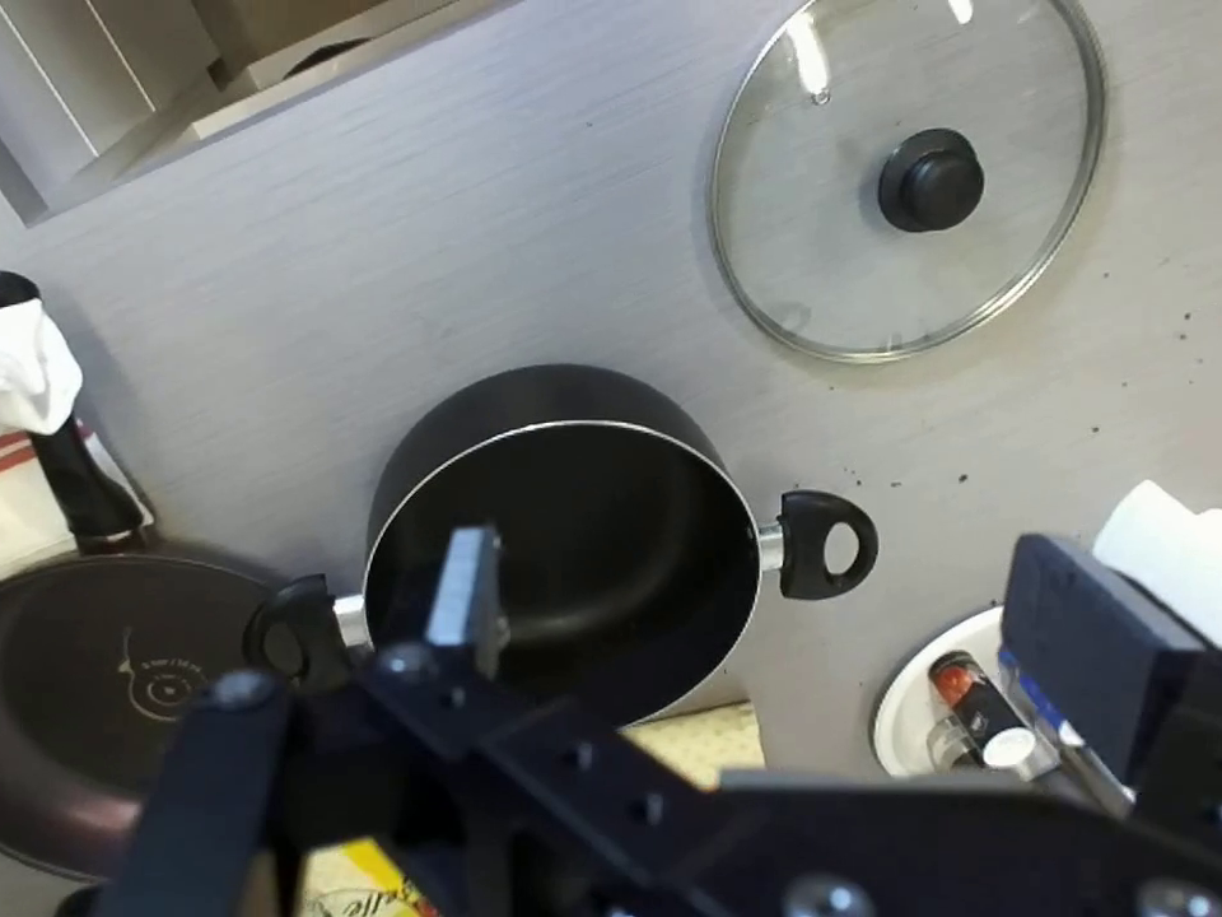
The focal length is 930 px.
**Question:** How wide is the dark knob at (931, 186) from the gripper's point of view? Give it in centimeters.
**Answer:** Approximately 6 cm.

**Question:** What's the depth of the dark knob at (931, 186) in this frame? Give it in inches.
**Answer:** I'd say 21 in.

